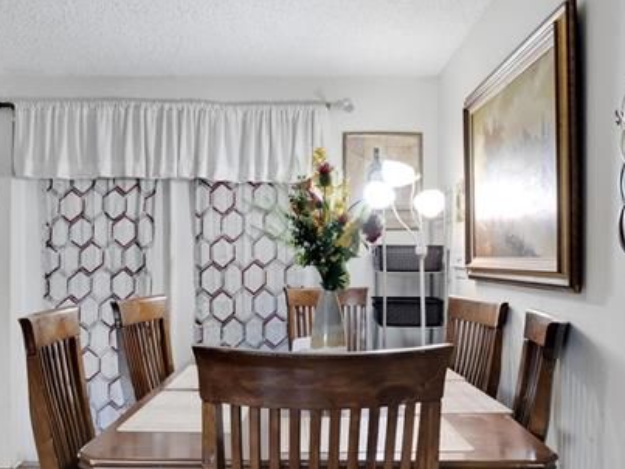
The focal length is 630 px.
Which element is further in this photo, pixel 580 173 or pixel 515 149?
pixel 515 149

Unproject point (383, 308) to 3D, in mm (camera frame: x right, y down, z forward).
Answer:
(390, 399, 3464)

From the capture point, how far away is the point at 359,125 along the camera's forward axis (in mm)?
3834

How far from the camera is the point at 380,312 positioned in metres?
3.62

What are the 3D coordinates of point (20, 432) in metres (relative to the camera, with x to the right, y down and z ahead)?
(-1.72, 1.17, 3.76)

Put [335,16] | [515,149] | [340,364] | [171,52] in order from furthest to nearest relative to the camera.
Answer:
[171,52] → [335,16] → [515,149] → [340,364]

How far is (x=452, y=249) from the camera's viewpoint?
3.45 metres

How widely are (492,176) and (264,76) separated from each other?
179 centimetres

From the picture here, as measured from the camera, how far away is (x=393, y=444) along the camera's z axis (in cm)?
118

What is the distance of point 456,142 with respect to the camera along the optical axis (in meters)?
3.34

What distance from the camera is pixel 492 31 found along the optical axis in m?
2.65

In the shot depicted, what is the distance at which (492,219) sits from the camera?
2.54m

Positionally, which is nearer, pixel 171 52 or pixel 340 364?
pixel 340 364

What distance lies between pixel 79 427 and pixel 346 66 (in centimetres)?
245

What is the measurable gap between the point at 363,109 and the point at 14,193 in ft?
7.08

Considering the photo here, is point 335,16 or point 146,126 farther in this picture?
point 146,126

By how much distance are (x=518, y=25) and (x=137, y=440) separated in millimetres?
1874

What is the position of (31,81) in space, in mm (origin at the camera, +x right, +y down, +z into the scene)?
(-1717, -938, 3874)

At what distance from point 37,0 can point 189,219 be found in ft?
4.99

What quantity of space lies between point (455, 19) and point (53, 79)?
8.01ft

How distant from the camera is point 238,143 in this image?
12.3 ft

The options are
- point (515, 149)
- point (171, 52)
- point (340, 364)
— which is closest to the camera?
point (340, 364)

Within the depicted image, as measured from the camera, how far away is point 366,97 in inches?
152
